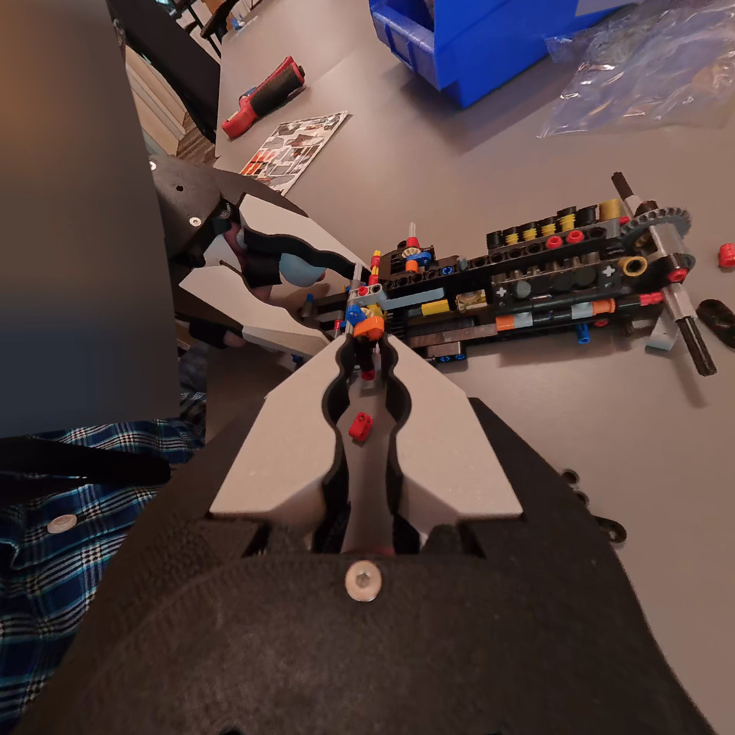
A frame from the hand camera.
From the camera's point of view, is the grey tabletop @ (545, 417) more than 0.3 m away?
Nope.
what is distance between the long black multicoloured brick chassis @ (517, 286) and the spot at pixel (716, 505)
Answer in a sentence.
From the long black multicoloured brick chassis @ (517, 286) to the spot at pixel (716, 505) it is 0.105 m.
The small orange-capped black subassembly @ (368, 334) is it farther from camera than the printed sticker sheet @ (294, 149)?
Nope.
